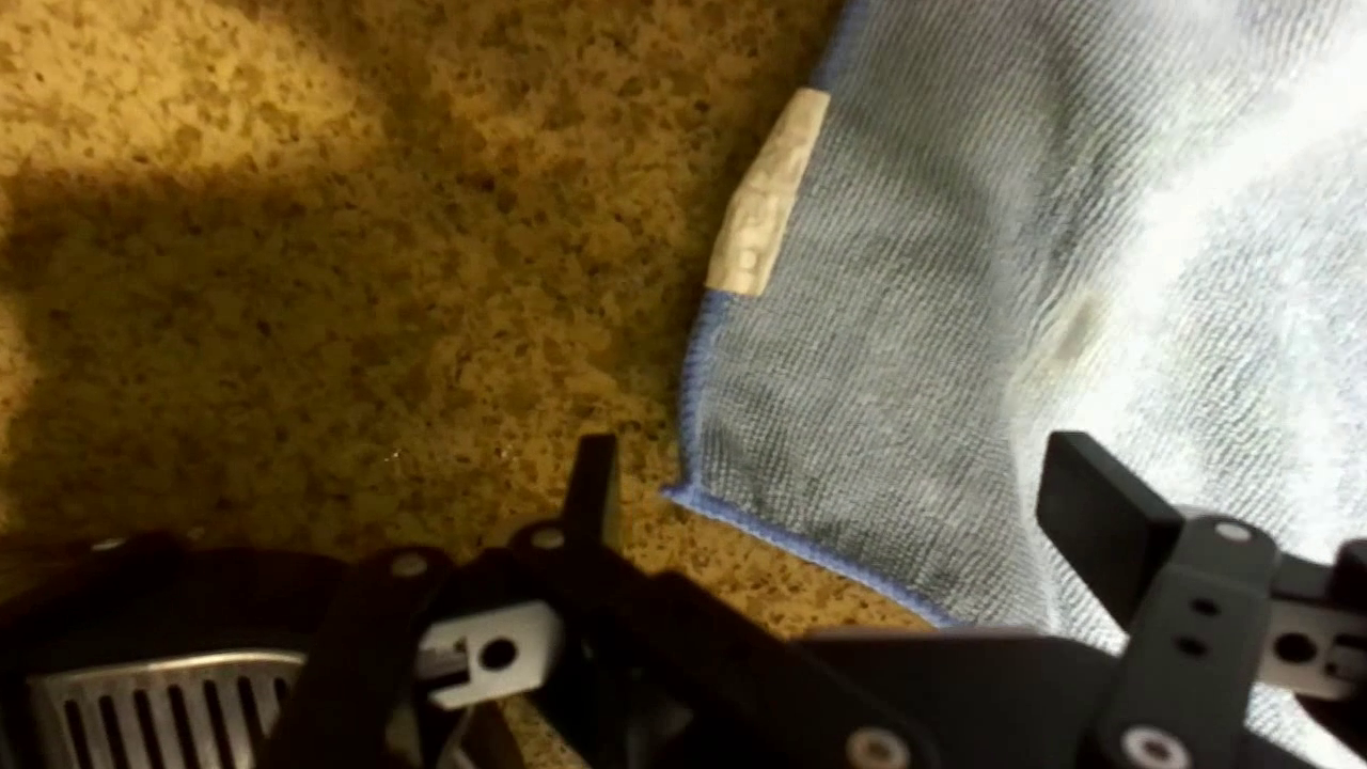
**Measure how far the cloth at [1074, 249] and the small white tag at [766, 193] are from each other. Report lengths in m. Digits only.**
0.074

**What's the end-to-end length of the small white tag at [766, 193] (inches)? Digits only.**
1.8

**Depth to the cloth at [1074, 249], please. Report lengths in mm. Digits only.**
181

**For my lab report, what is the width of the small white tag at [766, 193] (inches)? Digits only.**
0.5

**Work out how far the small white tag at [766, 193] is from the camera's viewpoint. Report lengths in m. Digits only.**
0.169

